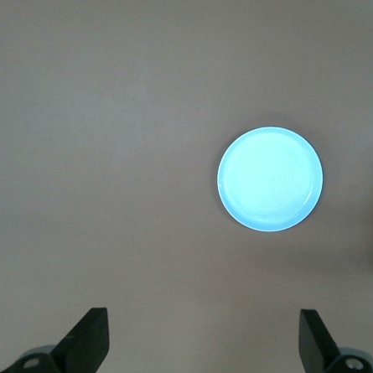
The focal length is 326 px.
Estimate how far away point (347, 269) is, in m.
0.61
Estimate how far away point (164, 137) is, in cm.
59.5
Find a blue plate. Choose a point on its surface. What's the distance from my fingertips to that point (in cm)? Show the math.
Where the fingertips would meet: at (203, 327), depth ≈ 16.4 cm
Blue plate: at (270, 179), depth ≈ 58.9 cm
Ahead = object depth - fingertip depth = 58.9 - 16.4 = 42.5 cm
Right of the fingertips ≈ 9.4 cm
Down from the fingertips ≈ -10.7 cm
Distance = sqrt(ahead^2 + right^2 + down^2) = sqrt(42.5^2 + 9.4^2 + (-10.7)^2) = 44.8 cm
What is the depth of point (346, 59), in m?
0.56
